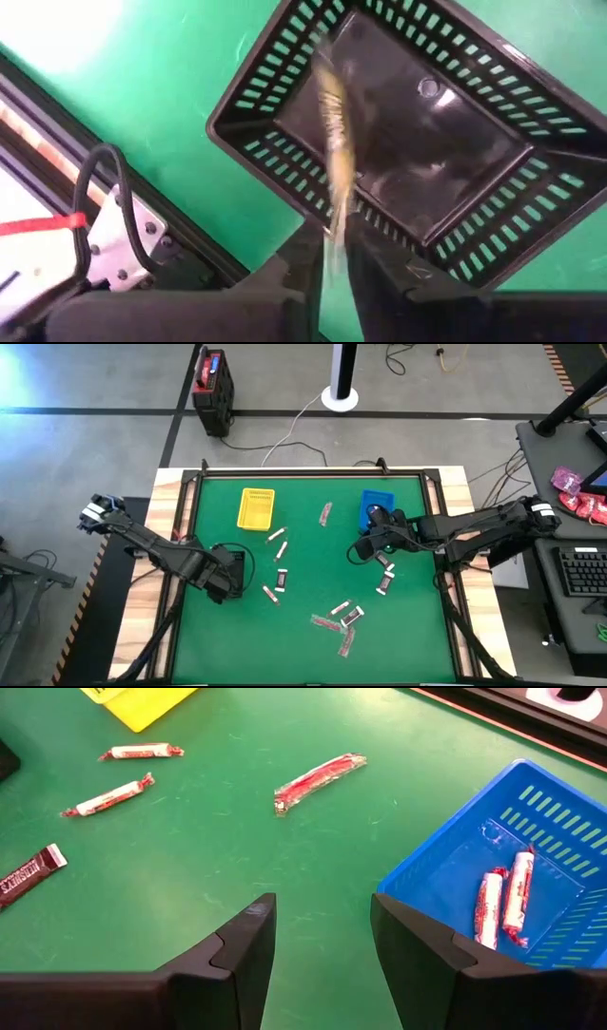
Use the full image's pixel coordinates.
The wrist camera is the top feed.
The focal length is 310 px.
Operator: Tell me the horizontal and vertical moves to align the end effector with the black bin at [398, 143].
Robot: Right by 0.043 m, then up by 0.012 m
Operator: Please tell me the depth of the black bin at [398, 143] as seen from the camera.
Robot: 0.177 m
